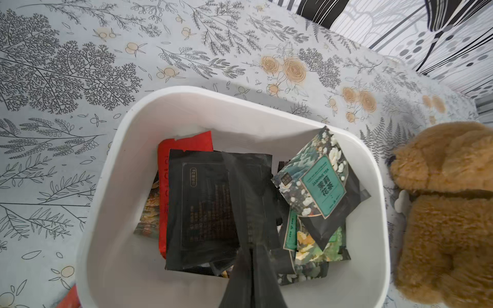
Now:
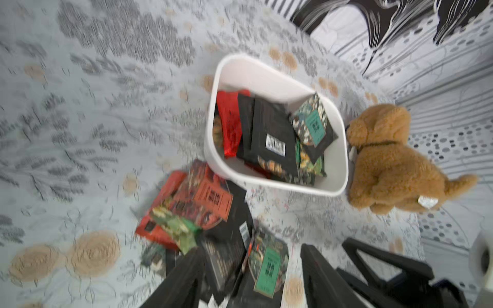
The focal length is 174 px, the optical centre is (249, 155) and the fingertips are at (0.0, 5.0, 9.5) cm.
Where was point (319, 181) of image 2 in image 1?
[336, 269]
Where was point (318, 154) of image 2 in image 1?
[332, 227]
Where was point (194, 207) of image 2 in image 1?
out of view
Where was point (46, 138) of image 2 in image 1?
out of view
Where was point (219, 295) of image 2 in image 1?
out of view
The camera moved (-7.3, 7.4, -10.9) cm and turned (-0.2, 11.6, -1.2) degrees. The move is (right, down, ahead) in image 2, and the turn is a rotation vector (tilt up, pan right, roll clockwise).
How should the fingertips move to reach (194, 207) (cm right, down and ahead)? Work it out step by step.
Match in image 1: out of view, so can't triangulate
Depth ≈ 20.2 cm
Right of the camera ≈ -6.4 cm
Down from the camera ≈ 5.7 cm
From the fingertips = (right, down, depth) − fingertips = (-6.4, 5.7, 20.2) − (0.0, 5.0, 9.5) = (-6.4, 0.7, 10.7) cm
Would closing now pinch that exact spot? no
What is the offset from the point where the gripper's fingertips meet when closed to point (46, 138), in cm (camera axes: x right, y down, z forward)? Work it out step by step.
Match in image 1: out of view, so can't triangulate
Depth ≈ 17.2 cm
Right of the camera ≈ -20.2 cm
Down from the camera ≈ -1.5 cm
From the fingertips = (right, down, depth) − fingertips = (-20.2, -1.5, 17.2) − (0.0, 5.0, 9.5) = (-20.2, -6.5, 7.7) cm
Would closing now pinch that exact spot? no
